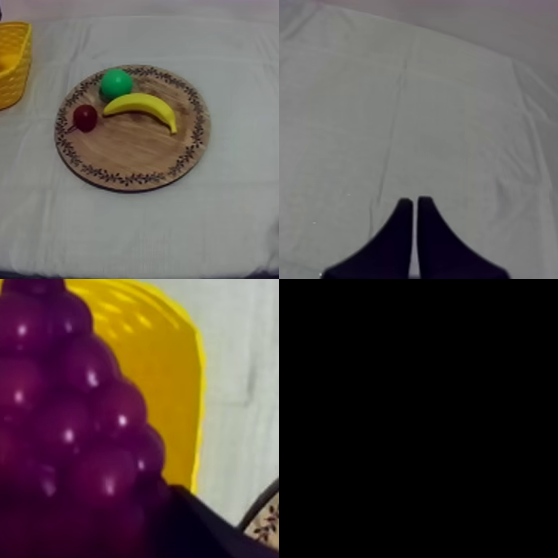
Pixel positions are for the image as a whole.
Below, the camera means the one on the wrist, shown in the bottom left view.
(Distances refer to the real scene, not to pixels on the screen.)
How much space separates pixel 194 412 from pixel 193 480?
0.04 metres

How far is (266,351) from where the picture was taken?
0.36 meters

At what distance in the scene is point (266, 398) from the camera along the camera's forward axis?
0.37 m

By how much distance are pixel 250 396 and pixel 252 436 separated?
0.119 feet

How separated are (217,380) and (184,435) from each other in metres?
0.13

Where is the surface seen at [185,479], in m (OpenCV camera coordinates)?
(0.027, 0.035, 0.237)

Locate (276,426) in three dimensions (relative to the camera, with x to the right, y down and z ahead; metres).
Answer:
(0.130, 0.007, 0.372)

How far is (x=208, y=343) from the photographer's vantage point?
0.35 meters

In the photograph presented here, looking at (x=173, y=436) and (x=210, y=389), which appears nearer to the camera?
(x=173, y=436)

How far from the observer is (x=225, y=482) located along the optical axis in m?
0.36

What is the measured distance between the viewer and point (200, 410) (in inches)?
8.96

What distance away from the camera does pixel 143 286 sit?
22.0cm

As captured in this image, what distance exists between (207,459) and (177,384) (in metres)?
0.13

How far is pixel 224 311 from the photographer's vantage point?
0.35 meters

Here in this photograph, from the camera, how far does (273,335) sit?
1.192ft
